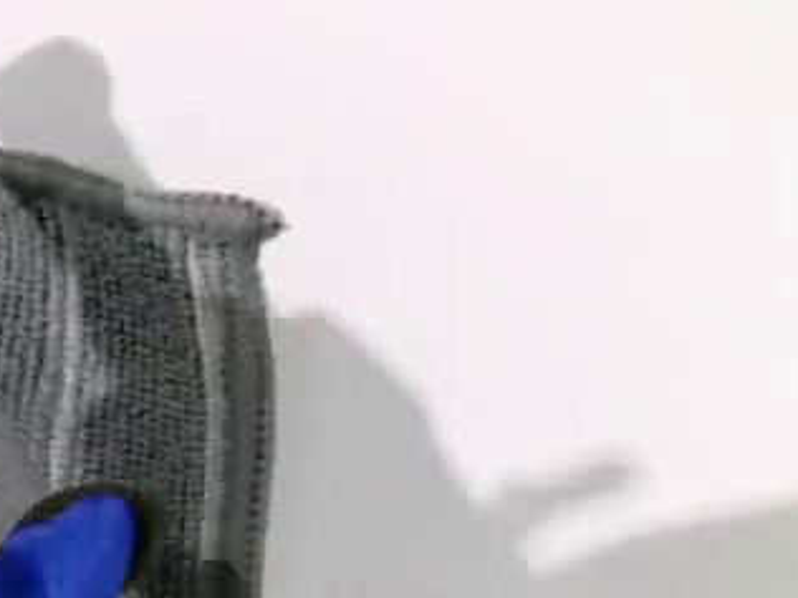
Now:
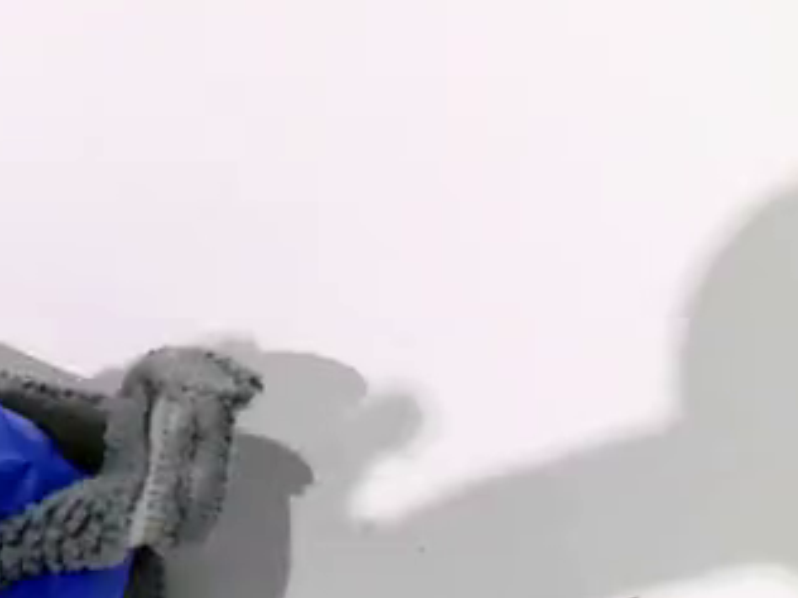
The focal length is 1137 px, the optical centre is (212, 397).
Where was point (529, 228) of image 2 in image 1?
[550, 306]
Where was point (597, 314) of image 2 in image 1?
[623, 387]
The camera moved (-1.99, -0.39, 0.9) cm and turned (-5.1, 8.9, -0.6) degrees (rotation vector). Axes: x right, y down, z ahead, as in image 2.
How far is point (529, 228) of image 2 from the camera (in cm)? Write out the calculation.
Same point in image 1: (550, 306)
Lens distortion: small
With the camera's turn undone = (550, 306) rotated by (5.1, -8.9, 0.6) degrees = (369, 210)
Parallax in x = 369 - 529 = -160 px
Pixels from centre = 369 - 212 = 157 px
Depth = (focal length · move right - pixels from centre · move ahead) / parallax = (1137 · (-1.99) - 157 · 0.9) / (-160) = (-2262.63 - 141.3) / (-160) = -2403.93 / (-160) = 15.0 cm
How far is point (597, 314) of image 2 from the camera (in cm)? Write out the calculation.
Same point in image 1: (623, 387)
Lens distortion: small
With the camera's turn undone = (623, 387) rotated by (5.1, -8.9, 0.6) degrees = (434, 291)
Parallax in x = 434 - 597 = -163 px
Pixels from centre = 434 - 212 = 222 px
Depth = (focal length · move right - pixels from centre · move ahead) / parallax = (1137 · (-1.99) - 222 · 0.9) / (-163) = (-2262.63 - 199.8) / (-163) = -2462.43 / (-163) = 15.1 cm
